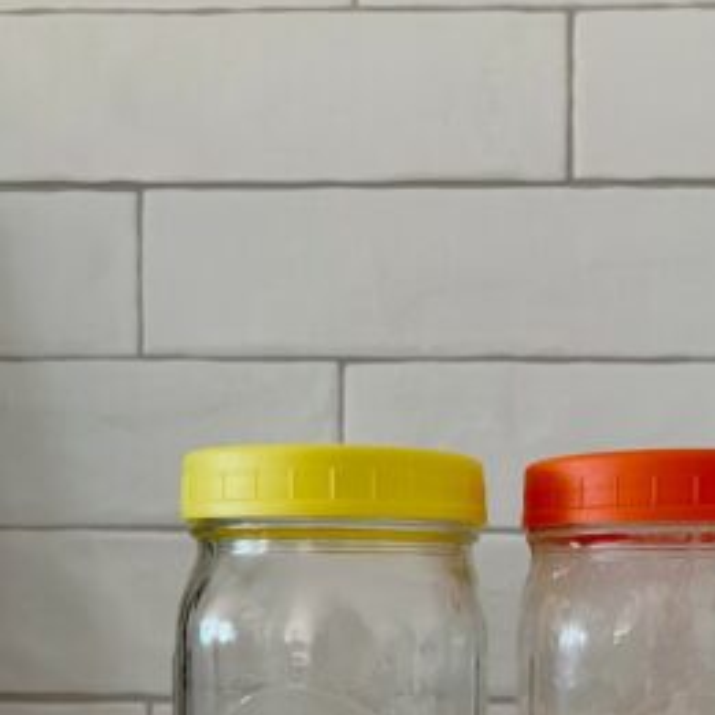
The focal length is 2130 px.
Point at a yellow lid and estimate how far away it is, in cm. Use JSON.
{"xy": [330, 483], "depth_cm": 61.9}
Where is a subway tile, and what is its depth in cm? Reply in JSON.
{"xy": [480, 272], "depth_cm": 86.9}
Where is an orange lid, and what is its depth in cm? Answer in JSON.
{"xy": [678, 488], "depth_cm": 62.8}
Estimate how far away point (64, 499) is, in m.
0.882
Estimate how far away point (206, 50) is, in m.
0.869
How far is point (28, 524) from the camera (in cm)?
88.3
